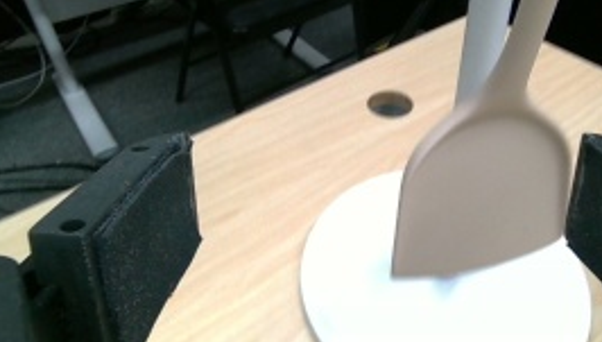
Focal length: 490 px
Checking: how far is point (365, 103) from my camera right now in inches?
Answer: 20.8
What distance separates point (480, 284) from the camera in inches?
Answer: 13.6
Quick one: depth of point (39, 107) in inches?
Answer: 64.9
Check: point (157, 35) nearer than 100 inches to camera? Reply YES or NO.
Answer: YES
Now determine: point (406, 248) or point (555, 320), which is farther from the camera?
Answer: point (555, 320)
